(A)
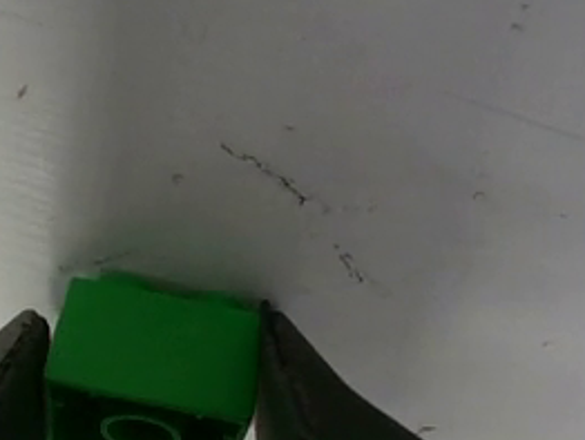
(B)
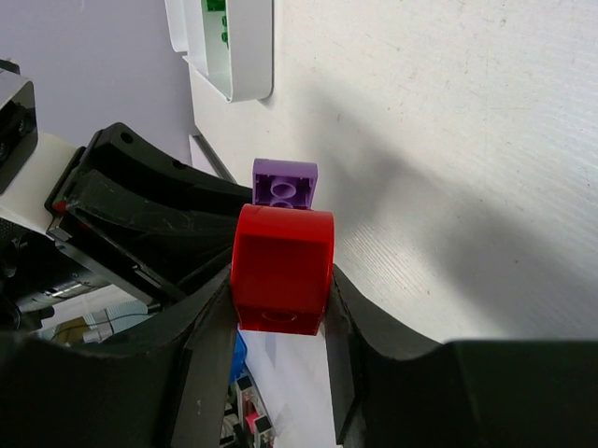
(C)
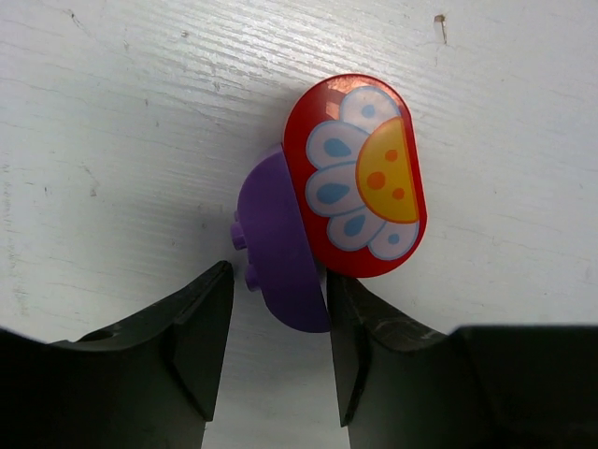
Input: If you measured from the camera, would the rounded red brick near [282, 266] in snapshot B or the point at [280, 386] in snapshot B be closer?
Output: rounded red brick near [282, 266] in snapshot B
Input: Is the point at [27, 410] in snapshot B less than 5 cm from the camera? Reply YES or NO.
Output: YES
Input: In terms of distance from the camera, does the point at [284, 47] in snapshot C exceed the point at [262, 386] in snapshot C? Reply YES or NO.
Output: NO
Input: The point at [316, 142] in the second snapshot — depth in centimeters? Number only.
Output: 32.3
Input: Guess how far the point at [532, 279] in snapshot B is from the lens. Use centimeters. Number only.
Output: 17.6
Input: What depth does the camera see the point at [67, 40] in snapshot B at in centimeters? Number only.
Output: 56.6
